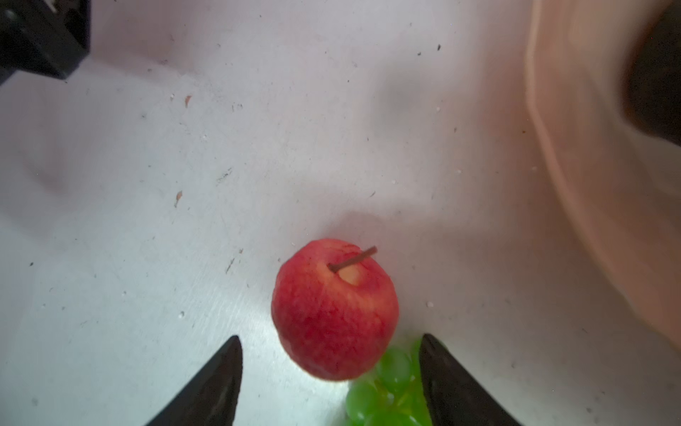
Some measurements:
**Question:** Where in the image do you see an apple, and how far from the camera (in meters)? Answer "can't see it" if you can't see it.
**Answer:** (333,313), 0.088 metres

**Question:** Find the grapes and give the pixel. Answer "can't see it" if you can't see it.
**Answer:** (387,391)

